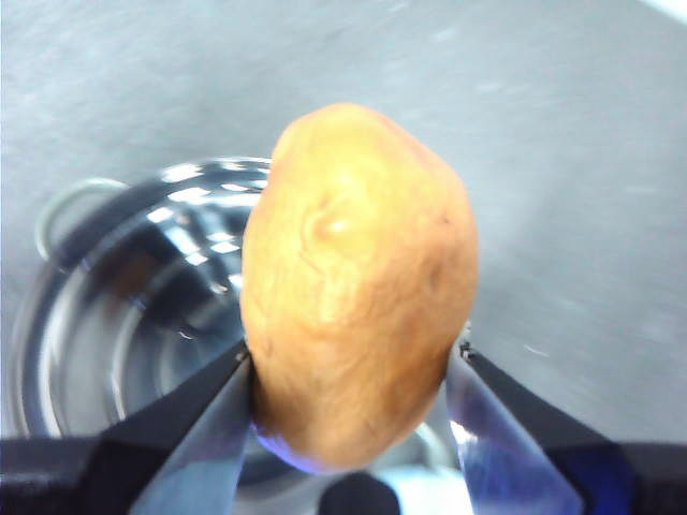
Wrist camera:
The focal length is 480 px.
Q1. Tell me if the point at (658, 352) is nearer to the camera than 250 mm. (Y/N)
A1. N

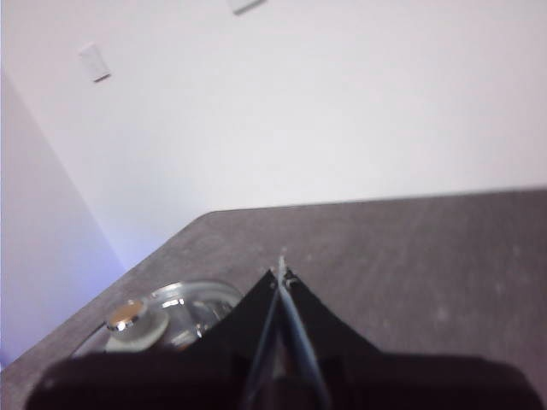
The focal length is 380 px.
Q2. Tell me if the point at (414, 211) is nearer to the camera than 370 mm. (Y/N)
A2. N

